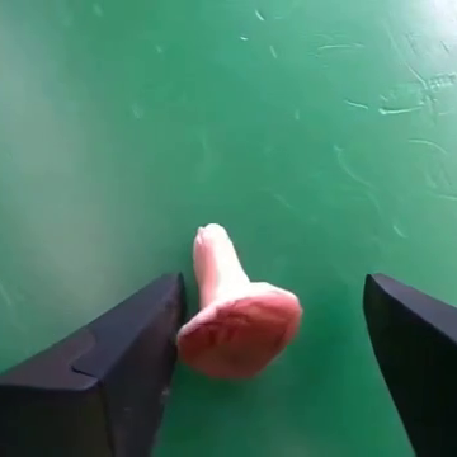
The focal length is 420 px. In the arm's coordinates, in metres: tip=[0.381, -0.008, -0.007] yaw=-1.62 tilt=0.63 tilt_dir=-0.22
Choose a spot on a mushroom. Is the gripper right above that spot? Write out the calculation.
Mushroom: at (231, 321)
Spot straight below the gripper: (284, 297)
Offset right in the image ~ -0.016 m
Offset up in the image ~ -0.007 m
Image right, in the arm's axes = (cos(yaw), sin(yaw)) = (cos(-1.62), sin(-1.62)) = (-0.049, -0.999)
Image up, in the arm's axes = (-sin(yaw), cos(yaw)) = (0.999, -0.049)
Move = offset right * image right + offset up * image up = -0.016 * (-0.049, -0.999) + (-0.007) * (0.999, -0.049) = (-0.006, 0.016) m
Goal = tip + move = (0.381, -0.008) + (-0.006, 0.016) = (0.375, 0.008) m
Distance to move = sqrt((-0.006)**2 + 0.016**2) = 0.017 m
Lined up (within 0.02 m)? 0.017 < 0.02, so yes
